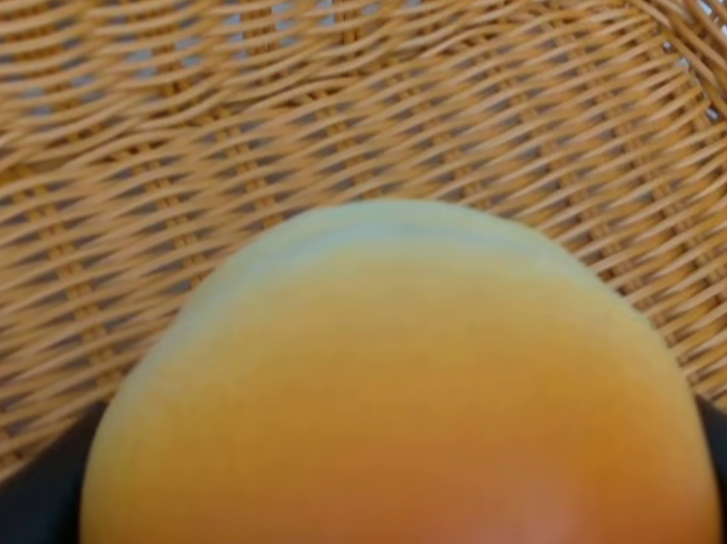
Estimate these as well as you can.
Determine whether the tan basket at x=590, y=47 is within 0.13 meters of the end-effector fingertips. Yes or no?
no
